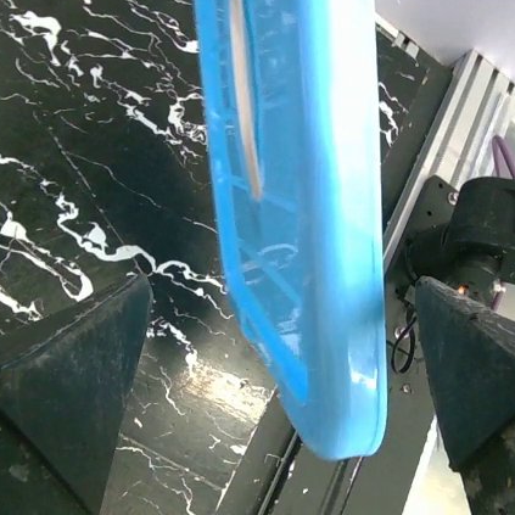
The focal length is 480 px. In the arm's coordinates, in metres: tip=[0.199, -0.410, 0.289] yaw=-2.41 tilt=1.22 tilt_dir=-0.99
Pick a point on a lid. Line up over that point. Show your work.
Lid: at (285, 3)
Spot straight below the gripper: (157, 346)
Offset right in the image: about -0.013 m, after correcting for the viewing angle (in raw pixels, the point is right of the landing spot)
Offset up in the image: about 0.077 m
Image right, in the arm's axes = (cos(yaw), sin(yaw)) = (cos(-2.41), sin(-2.41)) = (-0.744, -0.668)
Image up, in the arm's axes = (-sin(yaw), cos(yaw)) = (0.668, -0.744)
Move = offset right * image right + offset up * image up = -0.013 * (-0.744, -0.668) + 0.077 * (0.668, -0.744) = (0.061, -0.049) m
Target = tip + move = (0.199, -0.410) + (0.061, -0.049) = (0.260, -0.459) m
Distance to move = sqrt(0.061^2 + (-0.049)^2) = 0.078 m
Lined up before the move (within 0.02 m)? 0.078 >= 0.02, so no
